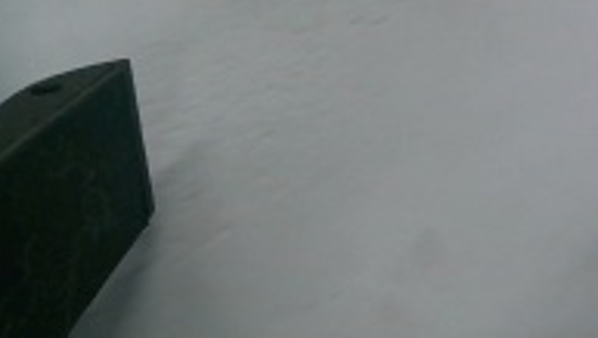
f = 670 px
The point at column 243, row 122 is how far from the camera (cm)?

~11.1 cm

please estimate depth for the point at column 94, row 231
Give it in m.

~0.083 m

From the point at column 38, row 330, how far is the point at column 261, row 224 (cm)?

~3.7 cm

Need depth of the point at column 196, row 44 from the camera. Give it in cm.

~11.7 cm

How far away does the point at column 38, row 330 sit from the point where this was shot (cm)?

~7.5 cm

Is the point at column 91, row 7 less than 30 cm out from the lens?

Yes

